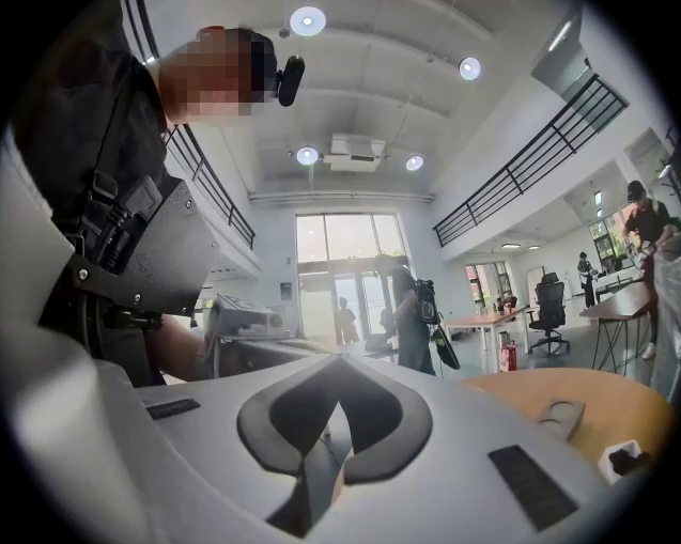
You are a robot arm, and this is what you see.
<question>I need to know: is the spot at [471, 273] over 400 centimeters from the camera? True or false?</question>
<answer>True</answer>
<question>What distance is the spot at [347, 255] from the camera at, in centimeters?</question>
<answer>599.0</answer>
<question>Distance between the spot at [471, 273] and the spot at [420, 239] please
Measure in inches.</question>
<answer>119.1</answer>
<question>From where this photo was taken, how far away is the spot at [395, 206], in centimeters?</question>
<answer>645.7</answer>
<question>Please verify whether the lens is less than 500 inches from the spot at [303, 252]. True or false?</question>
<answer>True</answer>
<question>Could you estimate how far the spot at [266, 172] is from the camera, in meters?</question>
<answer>5.338</answer>
